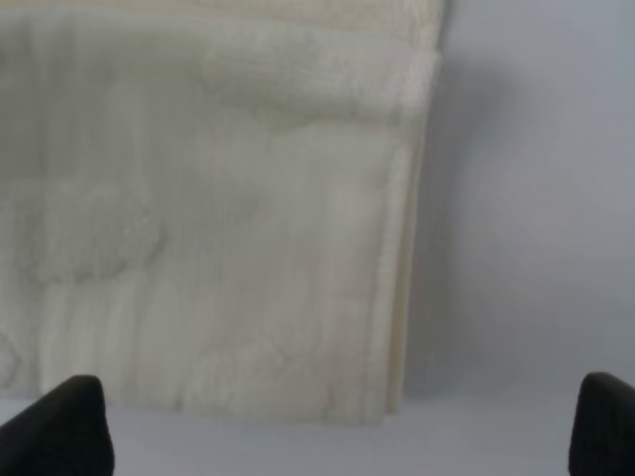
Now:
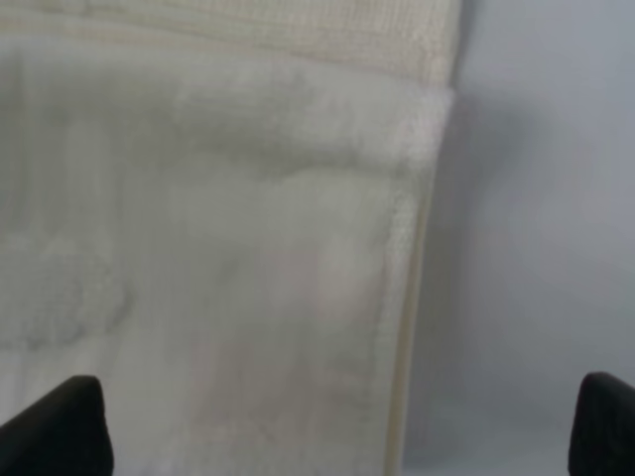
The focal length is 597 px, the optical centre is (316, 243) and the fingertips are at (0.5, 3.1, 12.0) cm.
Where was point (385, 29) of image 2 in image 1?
[380, 1]
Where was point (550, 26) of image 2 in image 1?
out of view
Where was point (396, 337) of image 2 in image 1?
[395, 269]
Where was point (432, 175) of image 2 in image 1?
[423, 126]
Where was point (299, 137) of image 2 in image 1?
[308, 90]
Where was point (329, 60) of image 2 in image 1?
[333, 23]
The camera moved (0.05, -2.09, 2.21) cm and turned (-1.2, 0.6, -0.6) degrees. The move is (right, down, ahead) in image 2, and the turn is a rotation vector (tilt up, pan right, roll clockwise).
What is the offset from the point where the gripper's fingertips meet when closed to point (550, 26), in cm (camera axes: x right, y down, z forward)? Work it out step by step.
Match in image 1: out of view, so can't triangulate
Estimated depth ≈ 14.2 cm
Right of the camera = (x - centre x) × depth / focal length = (550 - 316) × 14.2 / 597 = 5.6 cm
Down from the camera = (y - centre y) × depth / focal length = (26 - 243) × 14.2 / 597 = -5.2 cm
From the fingertips = (right, down, depth) - fingertips = (5.6, -5.2, 14.2) - (0.5, 3.1, 12.0) = (5.1, -8.3, 2.2) cm
Between the fingers? no
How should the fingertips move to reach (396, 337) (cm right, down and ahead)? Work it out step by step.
Match in image 1: (395, 269)
Lens distortion: small
With the camera's turn undone = (395, 269) rotated by (1.2, -0.6, 0.6) degrees = (388, 257)
Disparity in y = 257 - 337 = -80 px
Pixels from centre = 257 - 243 = 14 px
Depth = (focal length × move down - pixels from centre × move ahead) / disparity = (597 × (-2.09) - 14 × 2.21) / (-80) = (-1247.73 - 30.94) / (-80) = -1278.67 / (-80) = 16.0 cm
Right of the camera = (x - centre x) × depth / focal length = (396 - 316) × 16.0 / 597 = 2.1 cm
Down from the camera = (y - centre y) × depth / focal length = (337 - 243) × 16.0 / 597 = 2.5 cm
From the fingertips = (right, down, depth) - fingertips = (2.1, 2.5, 16.0) - (0.5, 3.1, 12.0) = (1.6, -0.6, 4.0) cm
Between the fingers? no
